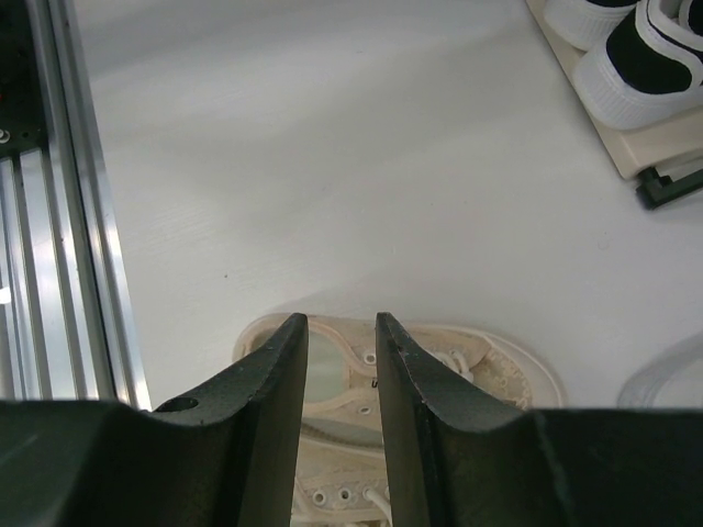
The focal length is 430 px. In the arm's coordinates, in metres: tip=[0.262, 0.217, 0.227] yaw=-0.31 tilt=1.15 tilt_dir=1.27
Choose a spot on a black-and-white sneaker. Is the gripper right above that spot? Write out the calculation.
Black-and-white sneaker: pixel (640, 77)
Where the gripper would land: (349, 354)
Error right in the picture ≈ 0.215 m
Error up in the picture ≈ 0.199 m
Picture right, in the arm's axes = (cos(yaw), sin(yaw)) = (cos(-0.31), sin(-0.31)) = (0.952, -0.305)
Picture up, in the arm's axes = (-sin(yaw), cos(yaw)) = (0.305, 0.952)
Move = error right * picture right + error up * picture up = 0.215 * (0.952, -0.305) + 0.199 * (0.305, 0.952) = (0.265, 0.124) m
Goal = tip + move = (0.262, 0.217) + (0.265, 0.124) = (0.527, 0.341) m
Length of the move = sqrt(0.265^2 + 0.124^2) = 0.293 m
Lined up (within 0.02 m)? 0.293 >= 0.02, so no
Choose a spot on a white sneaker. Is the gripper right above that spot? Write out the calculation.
White sneaker: pixel (341, 471)
Where the gripper would land: (349, 354)
Error right in the picture ≈ -0.006 m
Error up in the picture ≈ -0.072 m
Picture right, in the arm's axes = (cos(yaw), sin(yaw)) = (cos(-0.31), sin(-0.31)) = (0.952, -0.305)
Picture up, in the arm's axes = (-sin(yaw), cos(yaw)) = (0.305, 0.952)
Move = error right * picture right + error up * picture up = -0.006 * (0.952, -0.305) + (-0.072) * (0.305, 0.952) = (-0.028, -0.067) m
Goal = tip + move = (0.262, 0.217) + (-0.028, -0.067) = (0.234, 0.150) m
Length of the move = sqrt((-0.028)^2 + (-0.067)^2) = 0.073 m
Lined up (within 0.02 m)? 0.073 >= 0.02, so no
